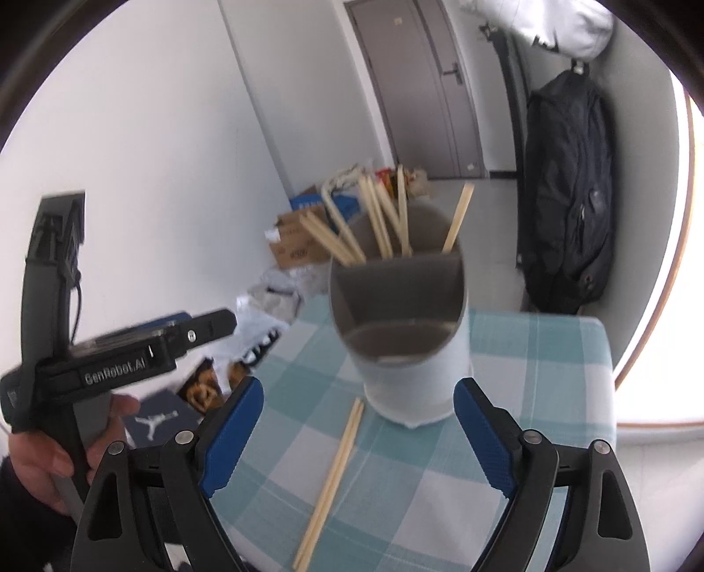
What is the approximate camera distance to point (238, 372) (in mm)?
870

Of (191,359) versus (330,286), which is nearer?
(330,286)

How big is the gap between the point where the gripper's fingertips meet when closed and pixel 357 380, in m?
0.183

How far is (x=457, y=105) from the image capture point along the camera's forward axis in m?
1.719

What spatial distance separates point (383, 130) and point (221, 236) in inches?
74.73

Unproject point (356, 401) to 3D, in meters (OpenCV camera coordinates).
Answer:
(-0.004, 0.105, 0.280)

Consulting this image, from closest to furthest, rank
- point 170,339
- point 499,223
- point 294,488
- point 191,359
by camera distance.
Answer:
1. point 170,339
2. point 294,488
3. point 191,359
4. point 499,223

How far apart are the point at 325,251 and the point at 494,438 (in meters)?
1.167

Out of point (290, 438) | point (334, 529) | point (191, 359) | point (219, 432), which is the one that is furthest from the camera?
point (191, 359)

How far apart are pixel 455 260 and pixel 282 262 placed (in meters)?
1.148

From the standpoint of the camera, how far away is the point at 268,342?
37.59 inches

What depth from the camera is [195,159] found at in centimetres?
83.4

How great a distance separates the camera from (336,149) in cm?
167.7

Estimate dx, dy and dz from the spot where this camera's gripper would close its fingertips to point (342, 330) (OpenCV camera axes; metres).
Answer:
(-0.015, -0.017, 0.081)

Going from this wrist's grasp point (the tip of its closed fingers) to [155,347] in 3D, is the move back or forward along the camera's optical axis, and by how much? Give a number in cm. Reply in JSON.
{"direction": "back", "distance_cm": 3.0}

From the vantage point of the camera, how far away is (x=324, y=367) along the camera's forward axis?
33.3 cm

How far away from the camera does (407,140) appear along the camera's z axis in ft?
7.080

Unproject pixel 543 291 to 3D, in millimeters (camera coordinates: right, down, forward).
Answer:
(352, -25, 436)

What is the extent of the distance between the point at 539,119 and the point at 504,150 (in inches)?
80.35

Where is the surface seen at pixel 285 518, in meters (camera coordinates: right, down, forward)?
(-0.070, 0.200, 0.187)

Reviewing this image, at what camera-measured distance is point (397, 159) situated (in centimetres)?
234.0

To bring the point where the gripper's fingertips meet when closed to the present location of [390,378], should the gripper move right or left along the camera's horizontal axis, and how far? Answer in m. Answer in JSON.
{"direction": "right", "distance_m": 0.021}

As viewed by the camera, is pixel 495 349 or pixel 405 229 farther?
pixel 495 349

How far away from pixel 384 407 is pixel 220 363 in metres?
0.802

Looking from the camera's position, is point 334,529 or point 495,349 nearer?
point 334,529

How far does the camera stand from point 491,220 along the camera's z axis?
4.593 feet

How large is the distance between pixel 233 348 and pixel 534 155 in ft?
3.325
